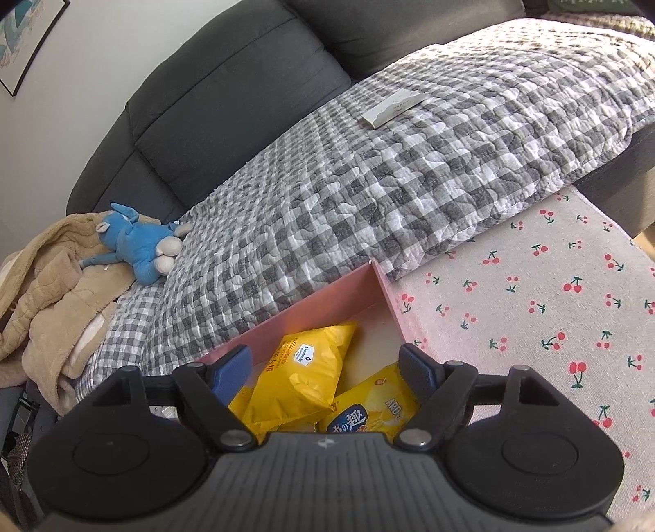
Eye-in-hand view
> What's the distance from my viewpoint to the cherry cloth at (532, 307)?
178 mm
> the blue-logo pack at (369, 409) or the surface at (149, 87) nearer to camera
the blue-logo pack at (369, 409)
> I want the depth gap: how far behind the puffy yellow pack at (303, 377) is the surface at (365, 92)?
311 mm
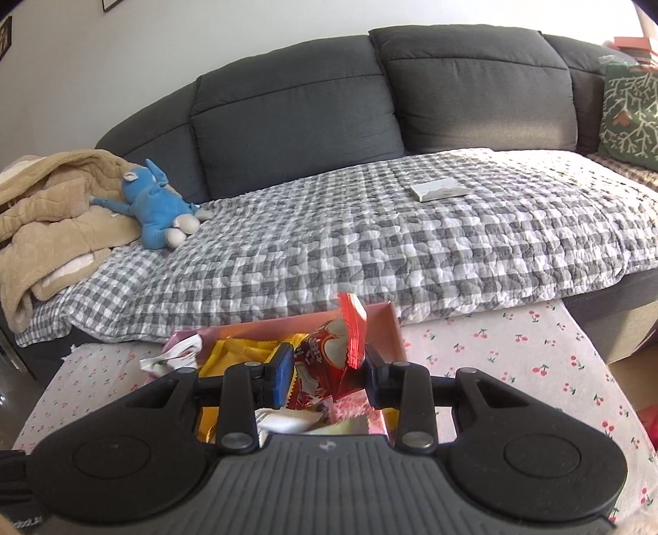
> What's the distance from my viewpoint to the surface at (86, 273)?
570 mm
> the surface at (236, 345) or the red foil snack packet at (333, 354) nearer to camera
the red foil snack packet at (333, 354)
> I want the depth gap: how far behind the surface at (323, 361) is the surface at (220, 61)?
705 mm
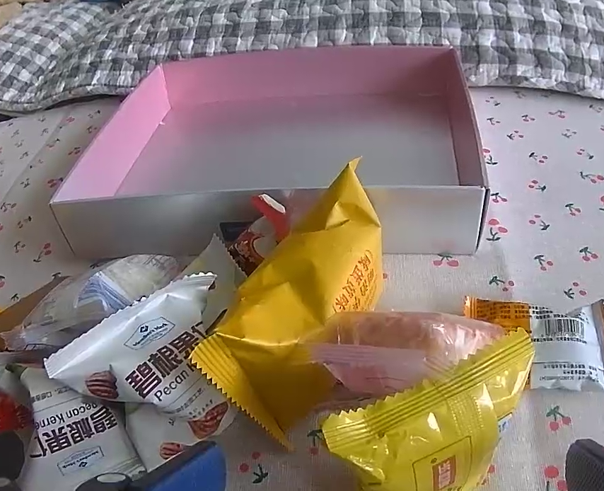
> What's the distance from my viewpoint to the small yellow packet at (436, 443)?
130 mm
> the pink box at (286, 139) or the pink-lined box at (424, 216) nearer to camera
the pink-lined box
